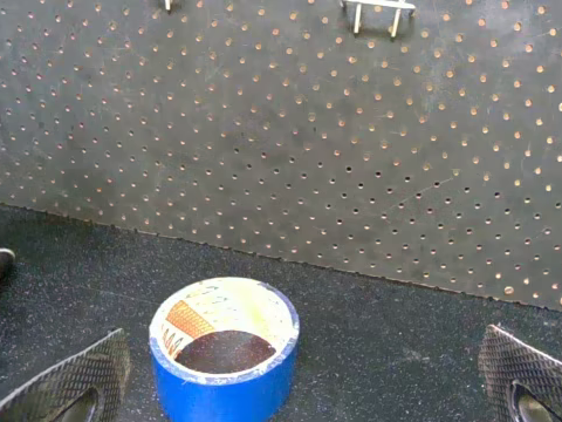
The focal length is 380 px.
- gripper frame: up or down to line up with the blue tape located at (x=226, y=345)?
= down
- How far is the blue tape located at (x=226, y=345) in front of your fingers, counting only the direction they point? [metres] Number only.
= 0.128
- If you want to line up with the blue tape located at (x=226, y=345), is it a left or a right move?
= left
